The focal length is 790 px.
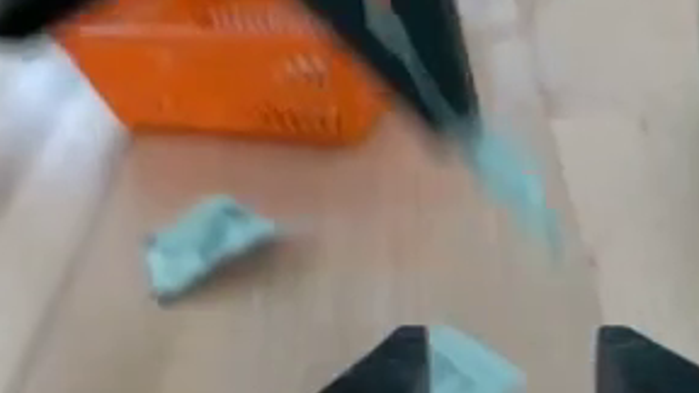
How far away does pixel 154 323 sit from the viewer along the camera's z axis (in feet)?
0.90

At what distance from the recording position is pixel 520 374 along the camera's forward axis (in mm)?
225

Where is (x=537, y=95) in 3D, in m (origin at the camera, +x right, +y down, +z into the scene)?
(0.084, -0.045, 0.345)

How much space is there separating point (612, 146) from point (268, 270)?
14.2 centimetres

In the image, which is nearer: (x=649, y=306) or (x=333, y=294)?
(x=649, y=306)

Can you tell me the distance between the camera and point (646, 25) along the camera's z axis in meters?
0.38

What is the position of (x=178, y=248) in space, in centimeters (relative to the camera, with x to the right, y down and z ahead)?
(-6.1, 1.9, 29.5)

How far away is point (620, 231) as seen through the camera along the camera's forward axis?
0.867ft

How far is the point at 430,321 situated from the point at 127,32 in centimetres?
18.2

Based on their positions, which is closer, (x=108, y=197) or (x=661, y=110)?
(x=661, y=110)

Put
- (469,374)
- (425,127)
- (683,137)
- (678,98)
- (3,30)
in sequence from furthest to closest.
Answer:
1. (678,98)
2. (683,137)
3. (469,374)
4. (3,30)
5. (425,127)

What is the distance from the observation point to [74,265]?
1.016ft

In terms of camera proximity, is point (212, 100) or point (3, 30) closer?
point (3, 30)

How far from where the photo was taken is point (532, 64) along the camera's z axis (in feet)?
1.21

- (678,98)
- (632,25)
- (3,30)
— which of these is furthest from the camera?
(632,25)

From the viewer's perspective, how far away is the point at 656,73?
341 mm

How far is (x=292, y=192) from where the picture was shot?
1.052 feet

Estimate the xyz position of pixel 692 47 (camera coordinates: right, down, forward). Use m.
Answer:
(0.160, -0.070, 0.353)

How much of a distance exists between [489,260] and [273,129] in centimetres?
12.6

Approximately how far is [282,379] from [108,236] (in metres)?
0.12

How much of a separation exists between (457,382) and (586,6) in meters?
0.26

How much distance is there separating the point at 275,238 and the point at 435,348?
0.286 ft

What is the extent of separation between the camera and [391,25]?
0.15 metres
